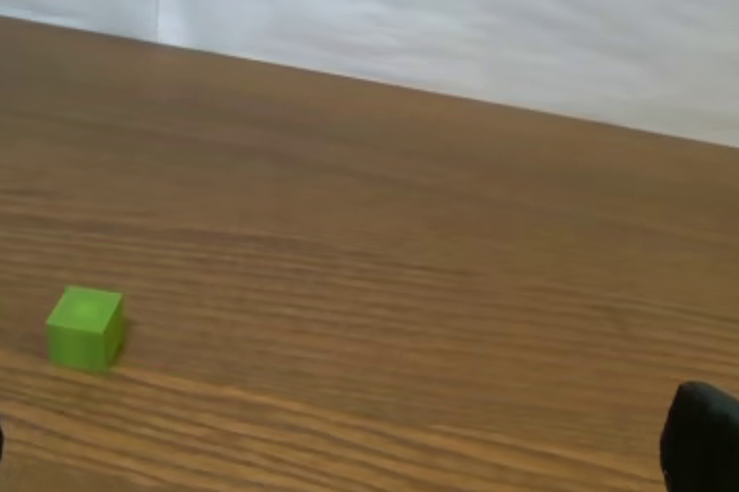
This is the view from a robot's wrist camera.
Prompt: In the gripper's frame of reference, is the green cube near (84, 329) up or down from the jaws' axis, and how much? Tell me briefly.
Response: Move the gripper 4.6 inches down.

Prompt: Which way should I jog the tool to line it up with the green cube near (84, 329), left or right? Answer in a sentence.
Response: Relative to my fingers, the green cube near (84, 329) is on my left.

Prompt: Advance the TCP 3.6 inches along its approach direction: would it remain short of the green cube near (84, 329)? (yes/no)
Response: Yes.

